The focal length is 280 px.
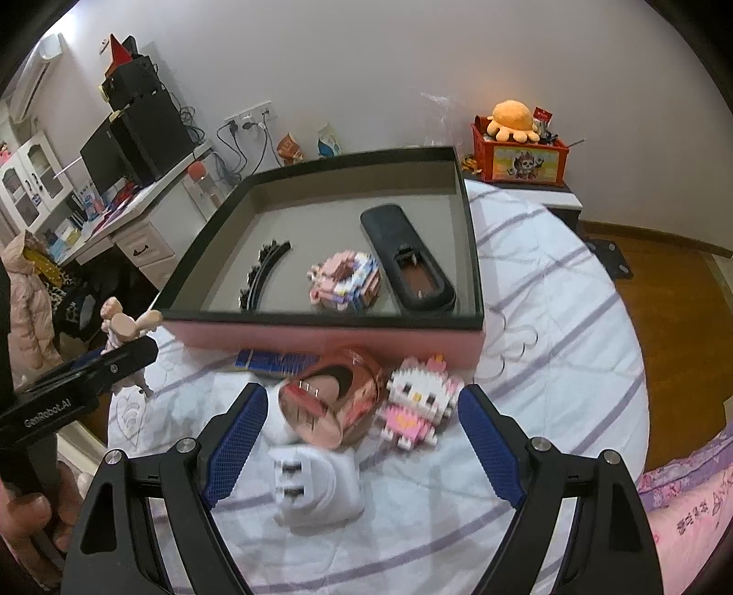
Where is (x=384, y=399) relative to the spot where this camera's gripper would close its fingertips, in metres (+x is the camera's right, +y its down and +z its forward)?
(0.014, 0.020, 0.050)

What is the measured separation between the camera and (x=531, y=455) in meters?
0.065

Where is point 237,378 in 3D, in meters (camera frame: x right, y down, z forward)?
(-0.095, 0.050, 0.200)

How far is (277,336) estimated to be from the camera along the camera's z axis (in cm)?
19.5

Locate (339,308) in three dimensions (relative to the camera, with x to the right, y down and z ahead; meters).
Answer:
(-0.017, -0.004, 0.218)

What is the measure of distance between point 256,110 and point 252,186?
914mm

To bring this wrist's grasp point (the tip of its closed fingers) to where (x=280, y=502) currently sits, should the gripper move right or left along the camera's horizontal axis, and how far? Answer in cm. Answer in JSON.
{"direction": "left", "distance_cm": 4.1}

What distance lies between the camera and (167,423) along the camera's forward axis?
0.673 feet

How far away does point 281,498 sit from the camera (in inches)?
4.50

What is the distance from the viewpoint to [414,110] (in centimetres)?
85.6

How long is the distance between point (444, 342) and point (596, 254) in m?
1.432

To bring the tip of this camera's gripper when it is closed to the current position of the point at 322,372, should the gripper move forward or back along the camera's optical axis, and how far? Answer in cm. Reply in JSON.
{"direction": "forward", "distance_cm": 3.2}

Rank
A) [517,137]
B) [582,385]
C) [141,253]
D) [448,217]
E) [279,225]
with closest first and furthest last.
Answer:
[582,385] < [448,217] < [279,225] < [517,137] < [141,253]

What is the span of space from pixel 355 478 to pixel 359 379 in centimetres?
5.9

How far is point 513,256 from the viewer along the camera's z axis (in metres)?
0.227

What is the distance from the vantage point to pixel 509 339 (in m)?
0.186

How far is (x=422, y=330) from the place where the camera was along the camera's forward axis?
0.513ft

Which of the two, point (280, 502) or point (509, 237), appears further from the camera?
point (509, 237)

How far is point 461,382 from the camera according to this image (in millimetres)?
165

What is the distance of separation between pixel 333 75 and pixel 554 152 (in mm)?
834

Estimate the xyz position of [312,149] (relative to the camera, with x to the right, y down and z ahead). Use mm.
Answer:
(-207, -700, 1051)

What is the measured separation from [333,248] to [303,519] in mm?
241

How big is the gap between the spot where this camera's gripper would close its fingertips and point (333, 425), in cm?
3.2

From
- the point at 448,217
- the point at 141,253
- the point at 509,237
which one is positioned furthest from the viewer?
the point at 141,253

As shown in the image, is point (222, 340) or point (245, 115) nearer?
point (222, 340)

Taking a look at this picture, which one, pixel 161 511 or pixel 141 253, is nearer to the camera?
pixel 161 511

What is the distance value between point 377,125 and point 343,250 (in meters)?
0.943
